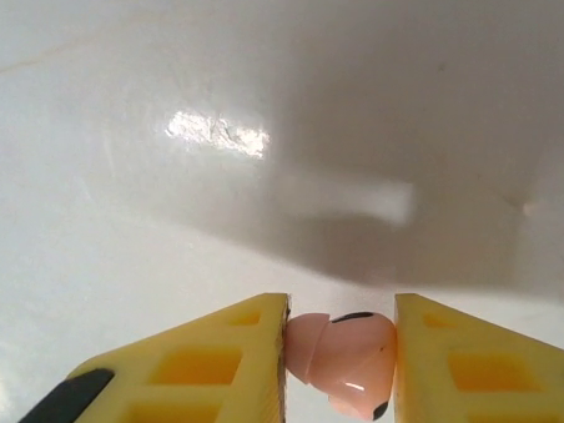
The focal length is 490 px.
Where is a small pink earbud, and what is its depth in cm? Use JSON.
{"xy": [345, 356], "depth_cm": 8.1}
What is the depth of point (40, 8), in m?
0.086
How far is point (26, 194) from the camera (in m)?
0.109
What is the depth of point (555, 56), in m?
0.075
